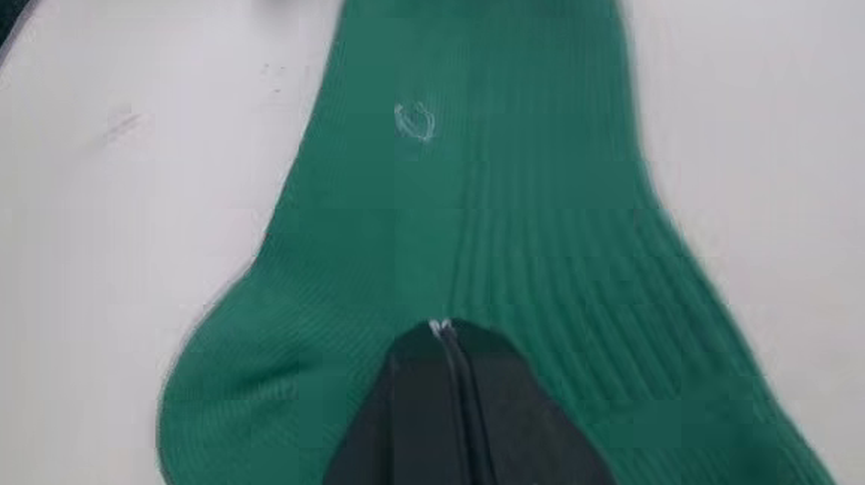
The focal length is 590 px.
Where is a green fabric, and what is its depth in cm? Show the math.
Position in the image: (469, 182)
Edges: (160, 421), (657, 203)
Size in the image = √((657 − 160)² + (421 − 203)²) = 543 px
Real size ≈ 10.7 cm
Depth = focal length × real size ÷ size in the image = 590 × 10.7 ÷ 543 = 11.6 cm
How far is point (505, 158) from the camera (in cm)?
13.1
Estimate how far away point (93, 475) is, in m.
0.092
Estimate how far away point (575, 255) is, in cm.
11.7
